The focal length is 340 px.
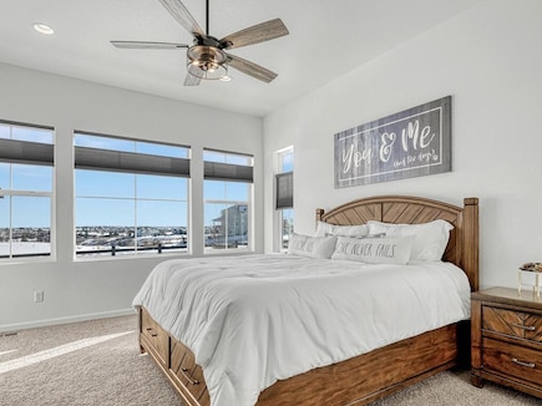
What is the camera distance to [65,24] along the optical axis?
3.33 metres

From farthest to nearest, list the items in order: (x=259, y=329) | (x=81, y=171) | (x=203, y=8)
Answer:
1. (x=81, y=171)
2. (x=203, y=8)
3. (x=259, y=329)

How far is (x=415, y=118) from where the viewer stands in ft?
11.1

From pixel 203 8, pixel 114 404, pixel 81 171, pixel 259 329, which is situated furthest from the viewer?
pixel 81 171

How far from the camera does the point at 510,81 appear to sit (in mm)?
2678

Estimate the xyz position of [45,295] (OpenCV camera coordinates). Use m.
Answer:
(-2.66, 1.11, 4.16)

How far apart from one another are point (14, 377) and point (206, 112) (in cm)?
396

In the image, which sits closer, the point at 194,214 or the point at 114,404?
the point at 114,404

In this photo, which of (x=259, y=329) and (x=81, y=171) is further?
(x=81, y=171)

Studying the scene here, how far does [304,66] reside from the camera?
4072mm

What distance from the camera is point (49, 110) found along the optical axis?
4.33 meters

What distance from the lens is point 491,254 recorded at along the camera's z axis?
8.87 ft

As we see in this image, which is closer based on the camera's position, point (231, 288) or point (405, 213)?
point (231, 288)

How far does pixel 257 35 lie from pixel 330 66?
6.24 feet

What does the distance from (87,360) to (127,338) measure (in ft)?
1.94

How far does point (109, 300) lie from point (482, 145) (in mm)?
4576

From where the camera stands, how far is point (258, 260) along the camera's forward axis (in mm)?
3055

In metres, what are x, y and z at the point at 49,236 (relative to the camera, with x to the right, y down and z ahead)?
(-2.70, 0.42, 4.34)

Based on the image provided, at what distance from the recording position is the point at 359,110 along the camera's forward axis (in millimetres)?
4079

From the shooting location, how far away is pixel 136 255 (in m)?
4.80

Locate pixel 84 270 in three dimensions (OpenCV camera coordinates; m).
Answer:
(-2.33, 0.86, 4.40)

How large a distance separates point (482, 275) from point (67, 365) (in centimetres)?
358

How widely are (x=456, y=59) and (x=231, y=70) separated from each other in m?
2.41
